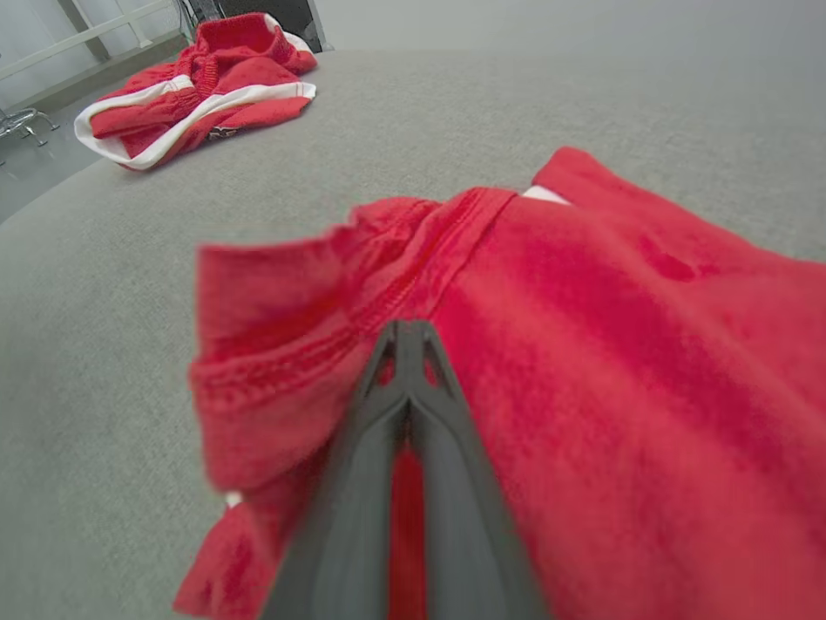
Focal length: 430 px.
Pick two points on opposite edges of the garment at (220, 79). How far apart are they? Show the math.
Real size ≈ 22.2 cm
Endpoints: (75, 130), (308, 49)
Apparent size = √((308 - 75)² + (130 - 49)²) = 247 px
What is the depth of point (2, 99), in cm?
214.5
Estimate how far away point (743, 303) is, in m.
0.112
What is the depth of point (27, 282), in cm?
27.3
